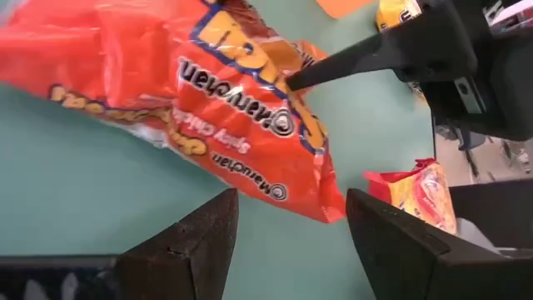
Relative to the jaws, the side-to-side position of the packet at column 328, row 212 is 0.015 m right.
